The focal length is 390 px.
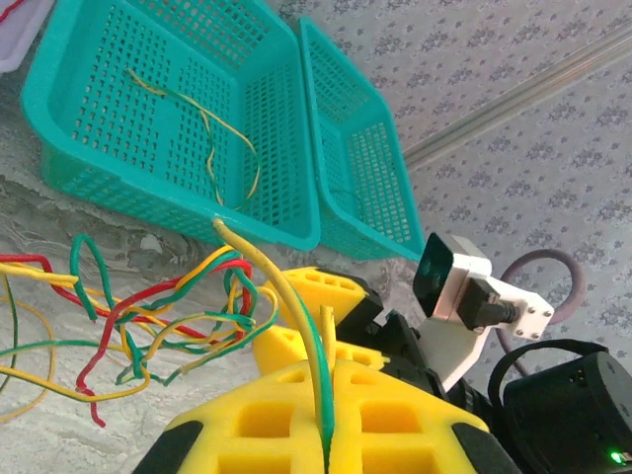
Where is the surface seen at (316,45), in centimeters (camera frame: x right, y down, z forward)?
(-0.7, -30.4, 61.2)

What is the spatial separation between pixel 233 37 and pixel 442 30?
1.242ft

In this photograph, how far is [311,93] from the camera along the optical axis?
48.7 cm

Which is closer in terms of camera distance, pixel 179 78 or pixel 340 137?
pixel 179 78

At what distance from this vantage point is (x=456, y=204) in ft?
2.906

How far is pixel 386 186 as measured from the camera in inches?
26.62

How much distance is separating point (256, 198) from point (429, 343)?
292 mm

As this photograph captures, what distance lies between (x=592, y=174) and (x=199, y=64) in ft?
2.337

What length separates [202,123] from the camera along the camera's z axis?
1.576 feet

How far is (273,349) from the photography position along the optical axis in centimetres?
18.0

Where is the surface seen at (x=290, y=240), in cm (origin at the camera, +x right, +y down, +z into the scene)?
(-2.8, 0.3, 36.1)

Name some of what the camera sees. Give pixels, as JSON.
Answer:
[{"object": "separate yellow-and-green wire", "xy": [212, 138]}, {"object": "cables", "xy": [163, 288]}]

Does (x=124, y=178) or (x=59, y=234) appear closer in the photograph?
(x=124, y=178)

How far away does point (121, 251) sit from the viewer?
0.344 m

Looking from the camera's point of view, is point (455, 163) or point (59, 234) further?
point (455, 163)

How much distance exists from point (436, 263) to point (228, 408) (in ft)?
0.552

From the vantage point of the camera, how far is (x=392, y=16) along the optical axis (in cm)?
63.8

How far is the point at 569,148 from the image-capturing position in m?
0.757
